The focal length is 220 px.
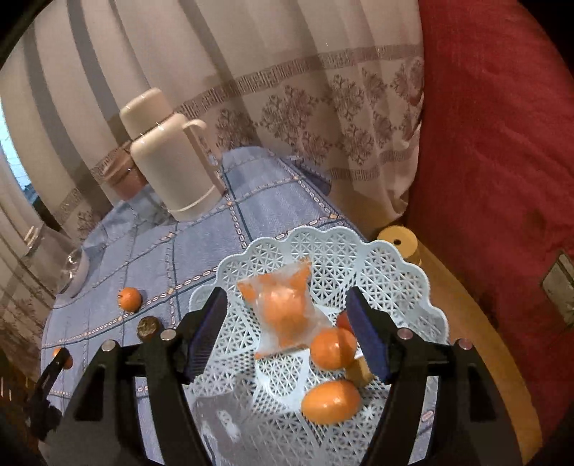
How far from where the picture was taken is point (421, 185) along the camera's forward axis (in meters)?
0.858

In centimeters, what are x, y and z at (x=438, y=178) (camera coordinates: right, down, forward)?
(65.7, -24.0, 74.7)

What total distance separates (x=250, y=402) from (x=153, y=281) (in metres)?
0.246

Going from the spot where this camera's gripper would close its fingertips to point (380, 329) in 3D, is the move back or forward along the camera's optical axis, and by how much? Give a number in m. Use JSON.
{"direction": "back", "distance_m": 0.055}

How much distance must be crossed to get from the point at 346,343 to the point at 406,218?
1091 mm

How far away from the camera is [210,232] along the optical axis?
33.7 cm

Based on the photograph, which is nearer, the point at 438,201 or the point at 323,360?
the point at 323,360

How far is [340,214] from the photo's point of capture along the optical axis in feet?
1.003

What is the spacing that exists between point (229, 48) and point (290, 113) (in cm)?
24.2

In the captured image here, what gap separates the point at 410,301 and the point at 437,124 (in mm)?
864

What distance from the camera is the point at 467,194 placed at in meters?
0.621

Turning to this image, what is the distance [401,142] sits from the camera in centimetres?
69.9

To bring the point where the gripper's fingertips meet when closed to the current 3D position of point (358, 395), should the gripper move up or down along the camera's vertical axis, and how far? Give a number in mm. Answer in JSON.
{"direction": "down", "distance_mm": 77}

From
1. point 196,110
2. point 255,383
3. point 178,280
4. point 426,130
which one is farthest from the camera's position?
point 426,130

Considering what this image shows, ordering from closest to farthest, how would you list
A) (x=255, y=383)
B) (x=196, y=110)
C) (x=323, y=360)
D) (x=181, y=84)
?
(x=323, y=360) → (x=255, y=383) → (x=181, y=84) → (x=196, y=110)

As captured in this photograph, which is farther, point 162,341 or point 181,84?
point 181,84

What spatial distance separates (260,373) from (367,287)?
12.9 centimetres

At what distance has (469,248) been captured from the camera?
2.228 ft

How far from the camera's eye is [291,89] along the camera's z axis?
1.752ft

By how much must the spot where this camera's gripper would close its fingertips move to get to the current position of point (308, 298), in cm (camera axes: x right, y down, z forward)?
(1.9, 1.7, 4.9)

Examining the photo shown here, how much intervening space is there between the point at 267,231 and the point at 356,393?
22.7 centimetres

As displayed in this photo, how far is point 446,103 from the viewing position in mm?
552

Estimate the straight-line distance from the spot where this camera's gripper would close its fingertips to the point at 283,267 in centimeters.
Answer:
6.8

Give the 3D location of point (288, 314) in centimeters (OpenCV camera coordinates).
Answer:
(0.4, 6.4, 17.0)

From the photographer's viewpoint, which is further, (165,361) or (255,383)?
(255,383)

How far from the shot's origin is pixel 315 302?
0.214 metres

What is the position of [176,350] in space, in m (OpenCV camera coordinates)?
(-0.041, 0.044, 0.068)
